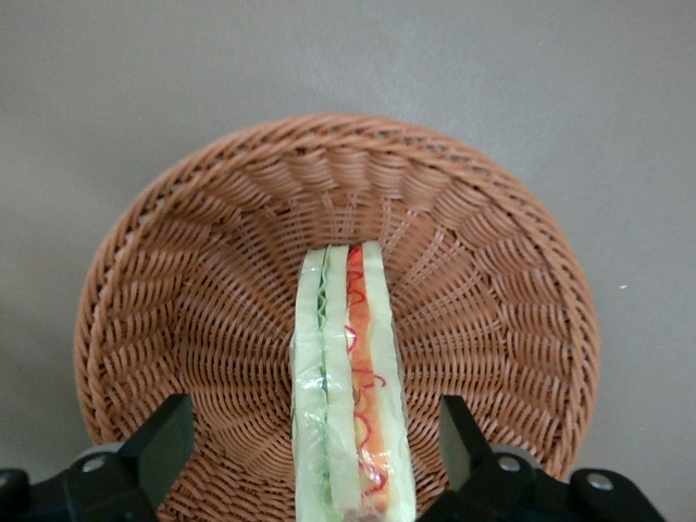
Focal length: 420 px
The up/down offset of the basket at (218,218) from the tool axis, in the end effector's frame, is 6.6 cm up.
The left/right displacement of the basket at (218,218) relative to the tool tip is 6.6 cm to the left.
Centering the tool tip on the sandwich at (348,381) calls for a sideways translation of 1.1 cm to the right.
